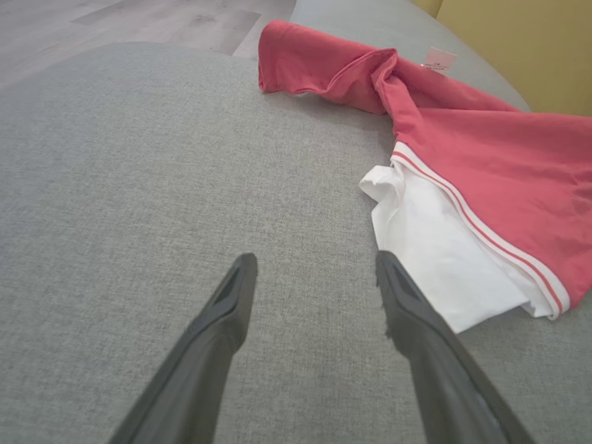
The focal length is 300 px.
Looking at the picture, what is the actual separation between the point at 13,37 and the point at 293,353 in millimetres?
1678

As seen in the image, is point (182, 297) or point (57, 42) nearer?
point (182, 297)

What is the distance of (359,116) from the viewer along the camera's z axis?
0.300 m

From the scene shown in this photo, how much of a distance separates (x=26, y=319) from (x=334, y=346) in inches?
5.49

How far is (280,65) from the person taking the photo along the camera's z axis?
0.287 meters

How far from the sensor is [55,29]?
1.286 metres

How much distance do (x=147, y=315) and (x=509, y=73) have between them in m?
1.005

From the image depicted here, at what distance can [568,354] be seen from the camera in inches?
6.14

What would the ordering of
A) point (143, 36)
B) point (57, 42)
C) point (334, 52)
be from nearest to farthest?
point (334, 52) → point (57, 42) → point (143, 36)

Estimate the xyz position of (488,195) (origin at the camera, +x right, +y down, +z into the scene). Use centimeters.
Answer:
(15.2, -2.1, 22.9)

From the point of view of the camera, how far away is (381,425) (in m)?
0.126

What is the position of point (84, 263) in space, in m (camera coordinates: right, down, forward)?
(-0.105, 0.021, 0.153)

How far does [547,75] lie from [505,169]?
0.615 m

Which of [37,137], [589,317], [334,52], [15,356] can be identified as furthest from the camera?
[334,52]

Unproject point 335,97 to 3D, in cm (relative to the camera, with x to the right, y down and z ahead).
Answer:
(3.7, -11.7, 28.4)

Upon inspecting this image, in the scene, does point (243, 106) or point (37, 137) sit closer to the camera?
point (37, 137)

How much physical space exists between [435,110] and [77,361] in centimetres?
32.6

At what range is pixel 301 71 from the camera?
28.5 centimetres

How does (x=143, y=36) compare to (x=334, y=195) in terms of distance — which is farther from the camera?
(x=143, y=36)

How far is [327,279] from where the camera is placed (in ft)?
0.544

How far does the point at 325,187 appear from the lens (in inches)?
8.43

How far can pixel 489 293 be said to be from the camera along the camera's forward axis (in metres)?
0.151

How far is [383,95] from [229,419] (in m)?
0.249
